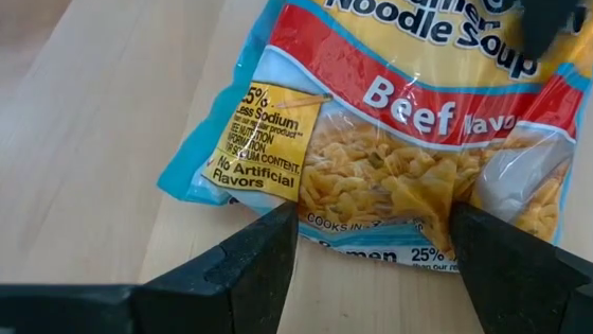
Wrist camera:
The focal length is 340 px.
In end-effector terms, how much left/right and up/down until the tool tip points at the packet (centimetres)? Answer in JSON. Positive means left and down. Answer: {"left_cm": -0.4, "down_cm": -3.1}
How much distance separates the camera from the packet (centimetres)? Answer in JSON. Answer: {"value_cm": 10.4}
